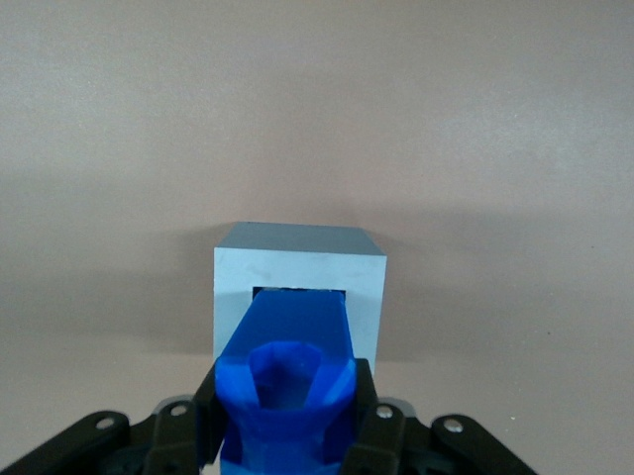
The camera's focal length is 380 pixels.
What distance is there between the spot at (573, 33) and the spot at (313, 280)?
(A) 5.6 inches
(B) 9.8 inches
-> B
Could you estimate how far the spot at (30, 220) is from the camera?
(A) 10.1 inches
(B) 17.2 inches
(C) 29.2 inches
(D) 5.9 inches
-> A
Could you tell me how far apart the spot at (391, 368) and the spot at (455, 203) really are?
(A) 5.4 inches
(B) 11.1 inches
(C) 22.7 inches
-> A
For the spot at (573, 33) and the spot at (361, 410), whose distance to the camera is larger?
(A) the spot at (361, 410)
(B) the spot at (573, 33)
-> B
Who's closer to the camera, the spot at (313, 280) or the spot at (559, 78)?
(A) the spot at (559, 78)
(B) the spot at (313, 280)
-> B
Along the viewing direction, how far away is the spot at (391, 368)?
(A) 11.9 inches
(B) 6.4 inches
-> A
